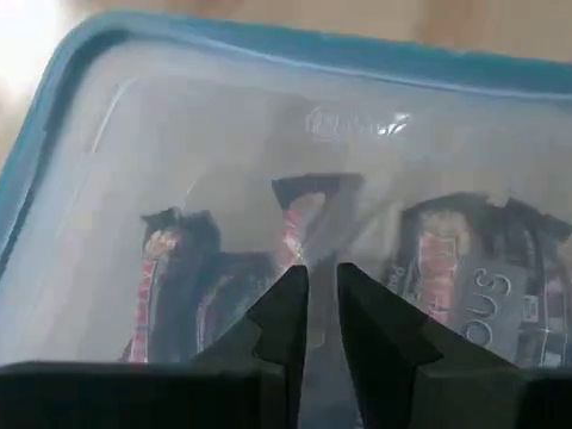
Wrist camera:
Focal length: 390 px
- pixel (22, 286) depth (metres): 0.171
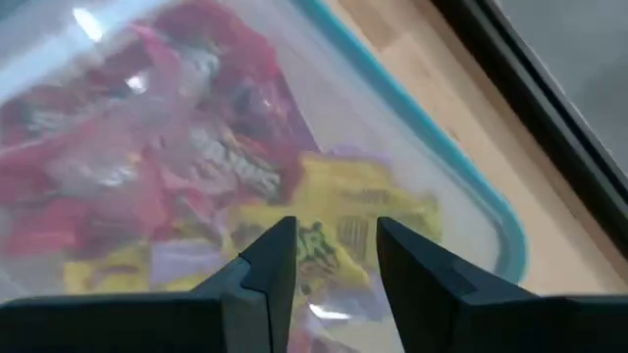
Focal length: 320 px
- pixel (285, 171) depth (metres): 0.202
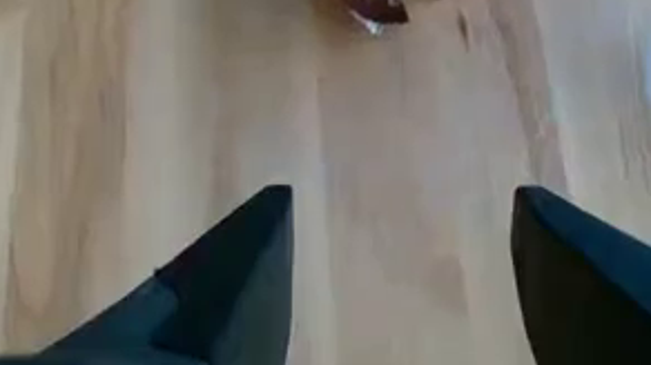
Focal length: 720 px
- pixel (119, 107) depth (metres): 0.216
